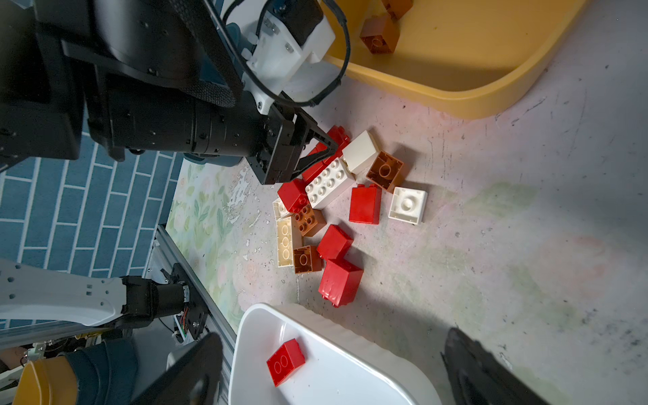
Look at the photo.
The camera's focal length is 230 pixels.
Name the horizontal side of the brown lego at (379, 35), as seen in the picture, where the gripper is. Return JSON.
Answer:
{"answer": "left"}
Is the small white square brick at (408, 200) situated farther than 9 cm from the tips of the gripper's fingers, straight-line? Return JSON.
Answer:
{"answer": true}
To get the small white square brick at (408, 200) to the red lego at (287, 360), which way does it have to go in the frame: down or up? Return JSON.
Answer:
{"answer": "down"}
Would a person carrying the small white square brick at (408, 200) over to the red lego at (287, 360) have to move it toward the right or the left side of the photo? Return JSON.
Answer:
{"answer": "left"}
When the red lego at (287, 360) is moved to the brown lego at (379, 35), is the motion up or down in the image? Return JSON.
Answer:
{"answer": "up"}
